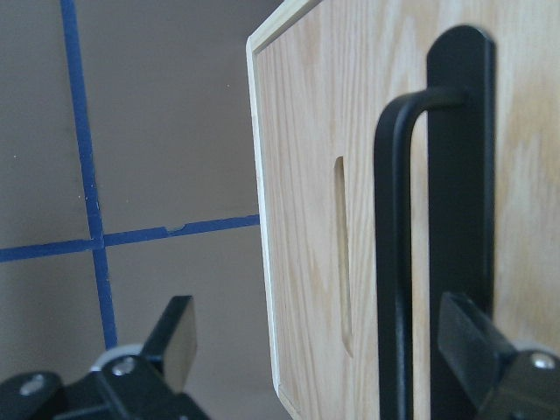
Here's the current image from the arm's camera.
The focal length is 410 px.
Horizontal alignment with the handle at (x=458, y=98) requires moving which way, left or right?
Right!
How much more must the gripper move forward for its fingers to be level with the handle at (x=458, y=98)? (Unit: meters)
Close to 0.008 m.
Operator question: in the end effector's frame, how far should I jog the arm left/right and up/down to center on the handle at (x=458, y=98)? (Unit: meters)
Move 0.051 m to the right and 0.079 m up.
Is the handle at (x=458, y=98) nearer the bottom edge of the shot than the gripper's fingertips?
No.
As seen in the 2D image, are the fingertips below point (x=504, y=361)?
No.
